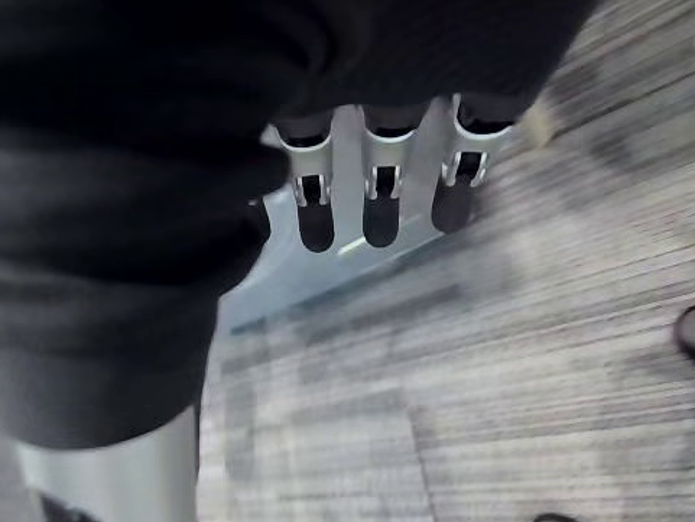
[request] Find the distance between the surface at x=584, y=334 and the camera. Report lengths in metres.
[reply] Looks like 0.547 metres.
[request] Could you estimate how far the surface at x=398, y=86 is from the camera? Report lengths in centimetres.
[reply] The depth is 8.4 centimetres.
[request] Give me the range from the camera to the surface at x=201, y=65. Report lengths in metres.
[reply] That's 0.068 metres.
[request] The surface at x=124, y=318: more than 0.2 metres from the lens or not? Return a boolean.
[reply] False
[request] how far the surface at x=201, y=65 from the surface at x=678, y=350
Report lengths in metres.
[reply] roughly 0.586 metres
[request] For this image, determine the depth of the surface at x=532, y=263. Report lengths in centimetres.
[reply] 58.5 centimetres, roughly.
